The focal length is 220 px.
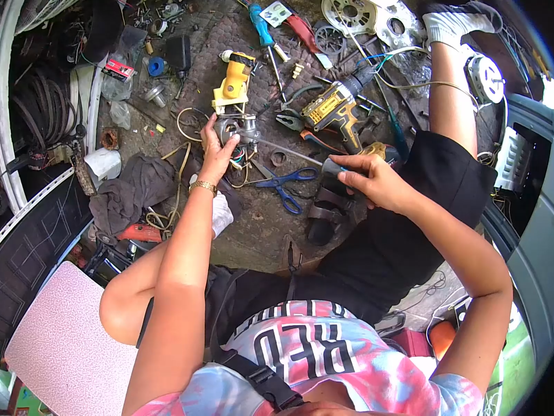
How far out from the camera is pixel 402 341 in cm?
88.9

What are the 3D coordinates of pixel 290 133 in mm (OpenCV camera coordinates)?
(37, -180, 499)

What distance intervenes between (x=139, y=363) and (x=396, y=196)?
1.249 ft

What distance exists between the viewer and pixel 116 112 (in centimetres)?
46.9

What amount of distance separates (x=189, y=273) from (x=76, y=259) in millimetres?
1807

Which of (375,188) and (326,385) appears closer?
(326,385)

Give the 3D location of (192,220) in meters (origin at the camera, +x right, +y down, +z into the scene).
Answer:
(-0.147, 0.021, 0.353)

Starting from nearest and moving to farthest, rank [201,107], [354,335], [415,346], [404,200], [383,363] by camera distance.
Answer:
[383,363], [354,335], [404,200], [201,107], [415,346]

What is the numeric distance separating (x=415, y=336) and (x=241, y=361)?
129.3 centimetres

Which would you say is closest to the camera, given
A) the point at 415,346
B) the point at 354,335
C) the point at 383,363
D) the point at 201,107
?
the point at 383,363

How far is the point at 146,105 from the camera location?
476 millimetres

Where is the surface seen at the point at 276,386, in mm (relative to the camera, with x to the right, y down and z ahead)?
(6, 175, 158)

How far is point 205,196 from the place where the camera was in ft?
1.269

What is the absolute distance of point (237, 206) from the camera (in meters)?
0.593

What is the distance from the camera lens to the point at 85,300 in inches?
18.68

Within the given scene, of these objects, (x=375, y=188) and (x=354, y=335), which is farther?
(x=375, y=188)

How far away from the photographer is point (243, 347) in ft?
0.730

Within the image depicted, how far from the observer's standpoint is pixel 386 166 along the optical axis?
0.274 meters

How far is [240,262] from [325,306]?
0.525m

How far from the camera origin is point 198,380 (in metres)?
0.154

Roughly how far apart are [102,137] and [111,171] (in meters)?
0.135

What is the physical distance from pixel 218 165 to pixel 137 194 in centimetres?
35.0

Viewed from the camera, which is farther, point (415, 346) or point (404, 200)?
point (415, 346)
